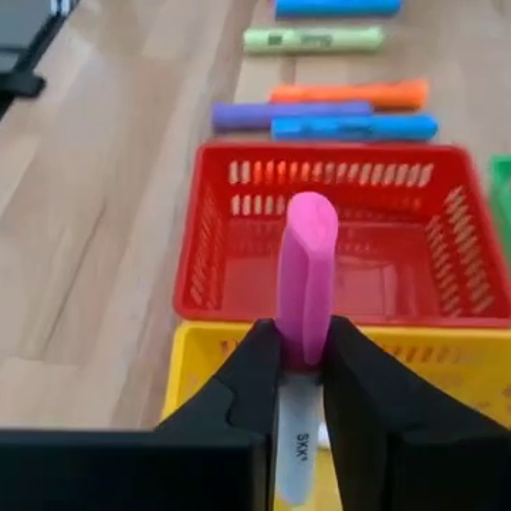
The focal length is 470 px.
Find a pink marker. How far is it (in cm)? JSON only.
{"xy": [311, 224], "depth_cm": 8.7}
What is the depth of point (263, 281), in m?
0.28
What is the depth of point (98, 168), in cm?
33.3
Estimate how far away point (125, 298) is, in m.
0.27
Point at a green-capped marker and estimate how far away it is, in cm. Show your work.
Location: (264, 40)
Edges: (244, 41), (383, 38)
Span in the image = sqrt((383 - 244)^2 + (41 - 38)^2) = 139 px
Physical span ≈ 11.8 cm
Distance = focal length * physical span / span in the image = 470 * 11.8 / 139 = 39.9 cm
